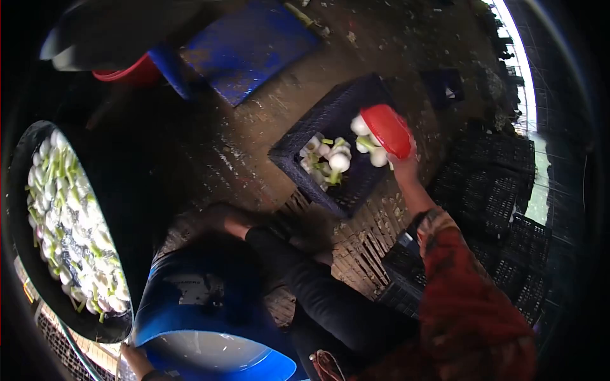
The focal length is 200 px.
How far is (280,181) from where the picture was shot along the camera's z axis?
73.8cm

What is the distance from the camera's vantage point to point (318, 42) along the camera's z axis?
661 millimetres

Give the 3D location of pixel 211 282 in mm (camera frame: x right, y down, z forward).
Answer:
(-270, 271, 486)

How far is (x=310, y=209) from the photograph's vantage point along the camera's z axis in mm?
815

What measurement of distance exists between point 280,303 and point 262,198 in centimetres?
57.9

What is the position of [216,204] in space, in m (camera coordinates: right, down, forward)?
(-0.310, 0.047, 0.650)

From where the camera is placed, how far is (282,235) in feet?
2.570

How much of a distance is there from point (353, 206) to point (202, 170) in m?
0.536

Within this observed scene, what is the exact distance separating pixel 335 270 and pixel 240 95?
0.939 metres

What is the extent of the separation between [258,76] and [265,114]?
0.162 meters

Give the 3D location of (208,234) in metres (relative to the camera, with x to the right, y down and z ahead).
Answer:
(-0.332, 0.153, 0.622)

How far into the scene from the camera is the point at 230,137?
622 millimetres

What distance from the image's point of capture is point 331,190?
753mm

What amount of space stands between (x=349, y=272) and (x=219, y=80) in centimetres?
111.9

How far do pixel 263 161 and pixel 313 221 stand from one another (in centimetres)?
32.9

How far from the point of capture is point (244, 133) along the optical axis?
643mm

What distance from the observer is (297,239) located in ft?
2.752

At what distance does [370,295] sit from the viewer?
123.9 centimetres
